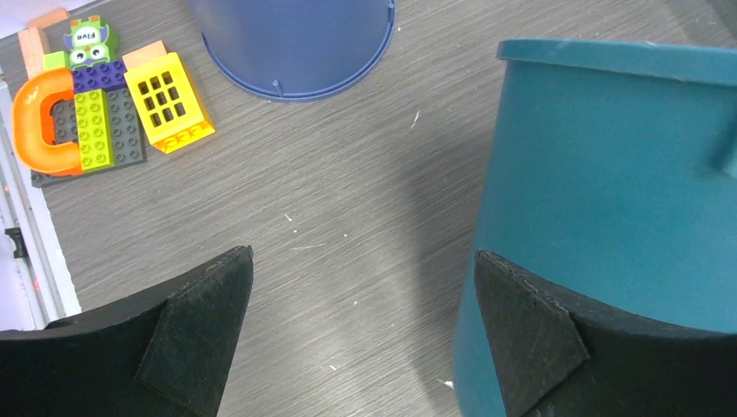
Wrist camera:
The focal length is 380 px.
Project the fingertip-to-blue bucket @ (295, 48) vector onto the approach axis: how long is it?
A) 28.0 centimetres
B) 40.9 centimetres
C) 19.2 centimetres
A) 28.0 centimetres
If I wanted my jaws lined up with the blue bucket @ (295, 48), how far would I slide sideways?
A) right by 6.9 centimetres
B) left by 6.9 centimetres
B) left by 6.9 centimetres
